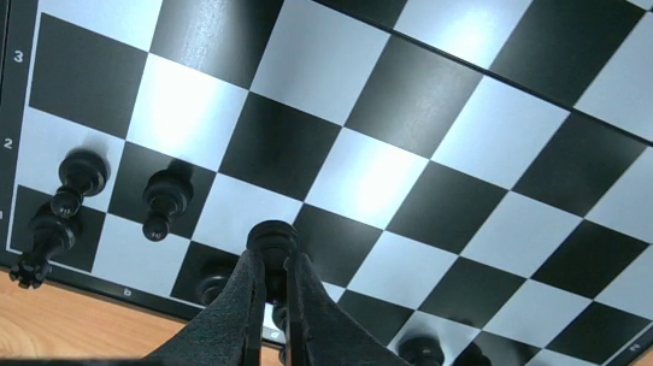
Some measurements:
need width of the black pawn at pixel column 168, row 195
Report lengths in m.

0.014 meters

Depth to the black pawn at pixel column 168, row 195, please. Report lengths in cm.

17.4 centimeters

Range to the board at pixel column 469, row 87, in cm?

15.7 centimeters

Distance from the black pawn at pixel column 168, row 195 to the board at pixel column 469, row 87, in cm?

10.1 centimeters

